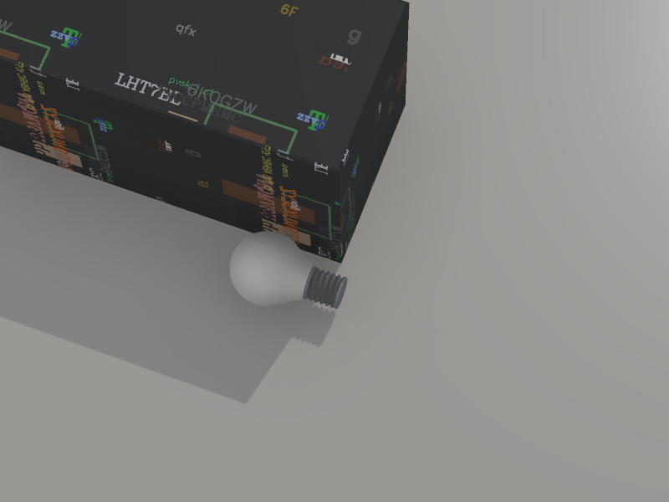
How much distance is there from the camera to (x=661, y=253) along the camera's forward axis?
0.786m

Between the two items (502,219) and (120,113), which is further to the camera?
(502,219)

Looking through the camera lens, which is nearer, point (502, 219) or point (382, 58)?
point (382, 58)

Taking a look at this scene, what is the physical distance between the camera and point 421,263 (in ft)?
2.577

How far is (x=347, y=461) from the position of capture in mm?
759

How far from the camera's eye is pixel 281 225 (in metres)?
0.773

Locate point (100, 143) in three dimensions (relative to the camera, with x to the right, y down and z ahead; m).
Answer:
(-0.079, -0.036, 0.766)

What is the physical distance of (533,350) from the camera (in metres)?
0.773

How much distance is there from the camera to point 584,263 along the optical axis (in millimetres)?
785

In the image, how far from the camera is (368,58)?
2.392ft

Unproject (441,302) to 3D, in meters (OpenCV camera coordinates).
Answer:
(0.037, 0.018, 0.780)

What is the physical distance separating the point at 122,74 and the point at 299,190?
69 millimetres

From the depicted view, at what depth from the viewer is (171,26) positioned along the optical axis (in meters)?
0.734

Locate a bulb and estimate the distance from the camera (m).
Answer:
(281, 273), 0.760 m

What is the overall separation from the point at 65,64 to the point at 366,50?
0.097 meters

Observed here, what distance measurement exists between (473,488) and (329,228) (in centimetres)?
9.9

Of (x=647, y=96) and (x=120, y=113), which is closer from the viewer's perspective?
(x=120, y=113)

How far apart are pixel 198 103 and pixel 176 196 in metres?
0.068
